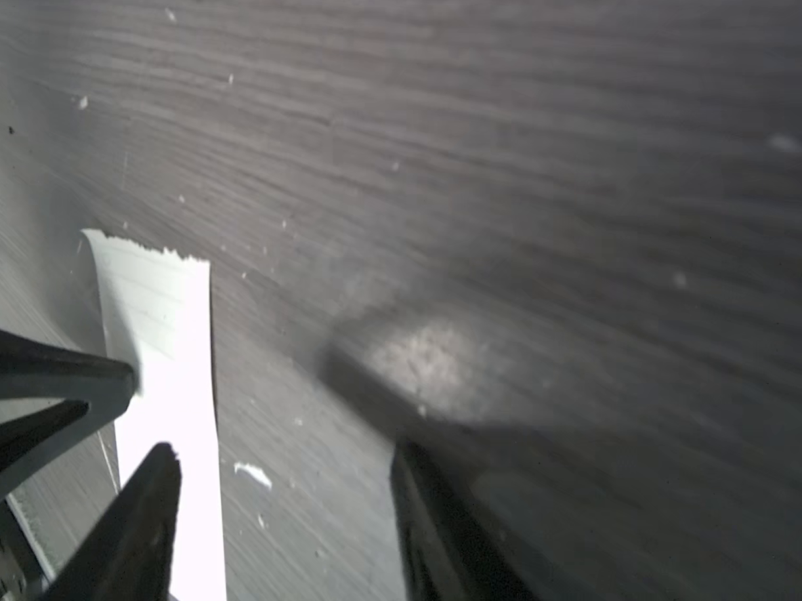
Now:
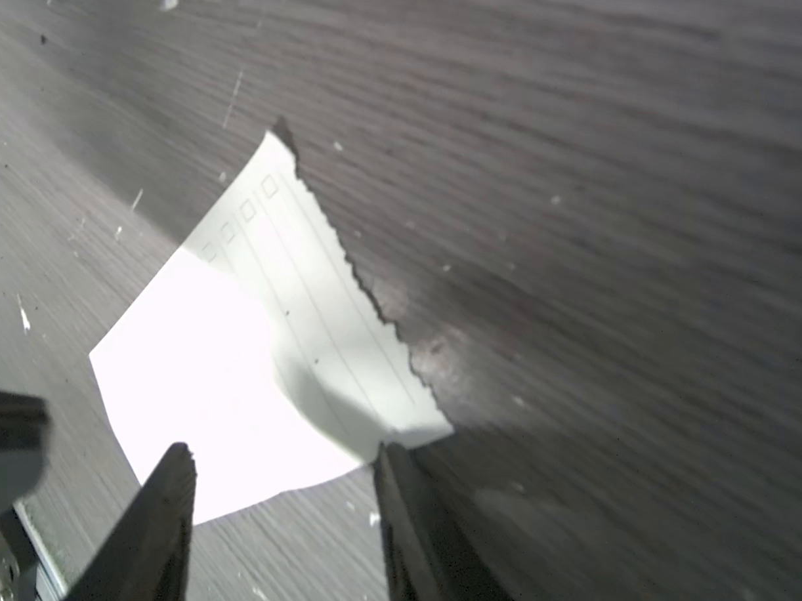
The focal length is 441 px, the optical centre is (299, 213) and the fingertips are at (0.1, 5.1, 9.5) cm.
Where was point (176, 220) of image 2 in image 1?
[103, 259]
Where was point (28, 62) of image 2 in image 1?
[3, 147]
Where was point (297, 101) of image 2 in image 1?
[157, 169]
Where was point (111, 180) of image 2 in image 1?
[62, 234]
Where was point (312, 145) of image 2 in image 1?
[169, 199]
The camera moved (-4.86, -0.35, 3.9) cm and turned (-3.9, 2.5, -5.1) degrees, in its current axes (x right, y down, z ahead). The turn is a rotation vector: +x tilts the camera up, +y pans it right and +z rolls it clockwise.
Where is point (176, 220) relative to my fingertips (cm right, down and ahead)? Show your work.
Match in image 1: (103, 259)
Lens distortion: small
Without the rotation = (103, 259) rotated by (3.9, -2.5, 5.1) degrees = (78, 211)
Shift in x = 78 - 176 = -98 px
Pixels from centre = 78 - 299 = -221 px
Depth = (focal length * move right - pixels from centre * move ahead) / shift = (441 * (-4.86) - (-221) * 3.9) / (-98) = (-2143.26 - (-861.9)) / (-98) = -1281.36 / (-98) = 13.1 cm
Right of the camera = (x - centre x) * depth / focal length = (176 - 299) * 13.1 / 441 = -3.7 cm
Down from the camera = (y - centre y) * depth / focal length = (220 - 213) * 13.1 / 441 = 0.2 cm
Offset = (right, down, depth) - fingertips = (-3.7, 0.2, 13.1) - (0.1, 5.1, 9.5) = (-3.8, -4.9, 3.6) cm
Would closing now pinch that exact spot? no
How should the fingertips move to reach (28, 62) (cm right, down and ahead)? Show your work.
Match in image 1: (3, 147)
Lens distortion: small
Without the rotation = (3, 147) rotated by (3.9, -2.5, 5.1) degrees = (-22, 85)
Shift in x = -22 - 28 = -50 px
Pixels from centre = -22 - 299 = -321 px
Depth = (focal length * move right - pixels from centre * move ahead) / shift = (441 * (-4.86) - (-321) * 3.9) / (-50) = (-2143.26 - (-1251.9)) / (-50) = -891.36 / (-50) = 17.8 cm
Right of the camera ≈ -10.9 cm
Down from the camera ≈ -5.7 cm
Offset = (right, down, depth) - fingertips = (-10.9, -5.7, 17.8) - (0.1, 5.1, 9.5) = (-11.0, -10.8, 8.3) cm
Would closing now pinch that exact spot? no
